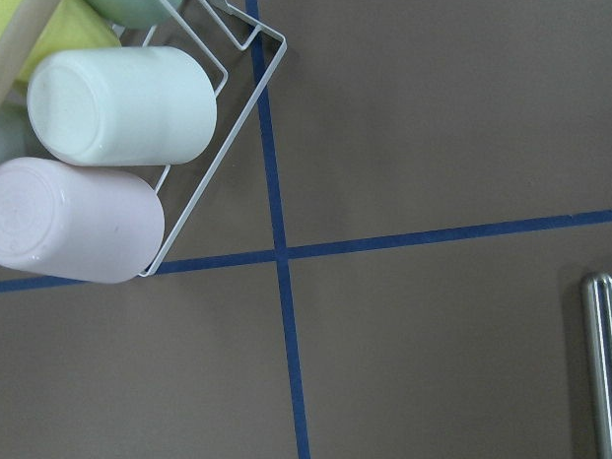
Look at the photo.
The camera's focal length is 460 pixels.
Let me check the distance from point column 170, row 312 to point column 285, row 101.
(A) 20.1 cm
(B) 12.8 cm
A
Let me check the distance from point column 42, row 349 to point column 59, row 137.
(A) 52.0 cm
(B) 11.2 cm
(C) 24.1 cm
(D) 112.0 cm
C
Let me check the distance from point column 252, row 218 to point column 200, row 259.
(A) 5.6 cm
(B) 9.8 cm
A
Estimate the distance from the camera to point column 140, row 62.
(A) 25.0 cm
(B) 15.2 cm
A
What's the distance to point column 170, row 312 from the camera position?
(A) 19.4 cm
(B) 76.8 cm
(C) 38.6 cm
C
Checking: how far is point column 252, row 218 from my camera right now?
(A) 11.0 cm
(B) 38.2 cm
(C) 5.9 cm
(D) 20.5 cm
B
